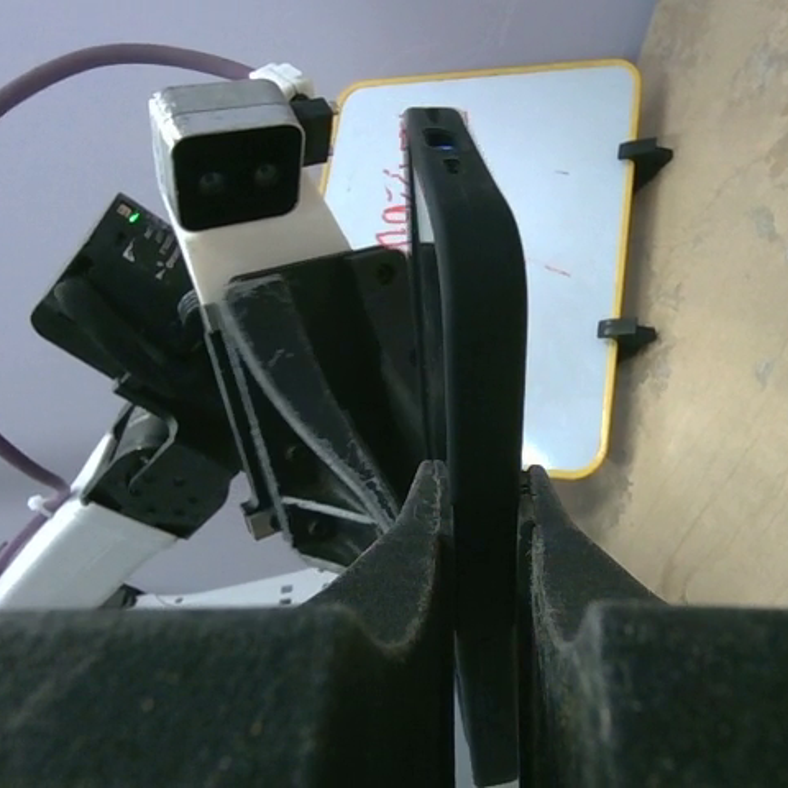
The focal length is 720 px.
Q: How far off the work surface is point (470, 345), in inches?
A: 9.0 inches
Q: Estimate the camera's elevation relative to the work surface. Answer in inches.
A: 10.0 inches
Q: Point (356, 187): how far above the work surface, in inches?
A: 8.5 inches
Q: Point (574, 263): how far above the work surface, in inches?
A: 2.1 inches
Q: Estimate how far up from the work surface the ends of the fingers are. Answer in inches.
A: 8.1 inches
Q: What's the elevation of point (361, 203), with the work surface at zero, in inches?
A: 8.3 inches
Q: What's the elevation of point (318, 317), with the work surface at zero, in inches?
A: 9.5 inches
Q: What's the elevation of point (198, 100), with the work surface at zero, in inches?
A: 11.5 inches
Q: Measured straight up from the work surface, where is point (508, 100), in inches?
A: 4.4 inches
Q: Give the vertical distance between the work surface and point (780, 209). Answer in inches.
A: 0.0 inches
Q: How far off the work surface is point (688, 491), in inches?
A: 0.0 inches
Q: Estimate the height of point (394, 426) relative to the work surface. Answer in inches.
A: 8.3 inches
